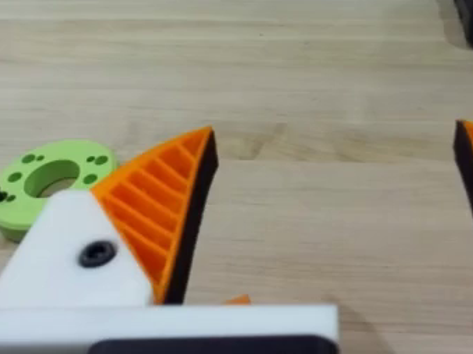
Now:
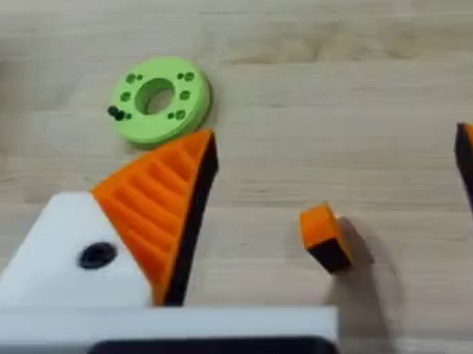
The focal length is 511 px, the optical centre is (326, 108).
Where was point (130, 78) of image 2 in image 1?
[27, 159]
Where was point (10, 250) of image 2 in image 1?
out of view
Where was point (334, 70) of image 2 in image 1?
[274, 169]
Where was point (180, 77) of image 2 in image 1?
[90, 160]
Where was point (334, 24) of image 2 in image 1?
[279, 126]
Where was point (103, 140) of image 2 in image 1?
out of view
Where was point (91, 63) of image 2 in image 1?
out of view
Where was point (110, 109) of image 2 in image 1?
out of view
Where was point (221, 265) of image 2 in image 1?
out of view
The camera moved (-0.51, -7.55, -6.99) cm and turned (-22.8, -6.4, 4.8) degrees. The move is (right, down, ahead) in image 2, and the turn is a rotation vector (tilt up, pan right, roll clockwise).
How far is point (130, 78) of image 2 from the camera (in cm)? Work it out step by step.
Same point in image 1: (27, 159)
Lens distortion: small
Without the rotation = (27, 159) rotated by (22.8, 6.4, -4.8) degrees = (89, -24)
Parallax in y = -24 - 78 = -102 px
Pixels from centre = -24 - 108 = -132 px
Depth = (focal length · move down - pixels from centre · move ahead) / parallax = (511 · (-7.55) - (-132) · (-6.99)) / (-102) = (-3858.05 - 922.68) / (-102) = -4780.73 / (-102) = 46.9 cm
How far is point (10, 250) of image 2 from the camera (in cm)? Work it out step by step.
Same point in image 1: out of view, so can't triangulate
Depth by eye ≈ 42.8 cm
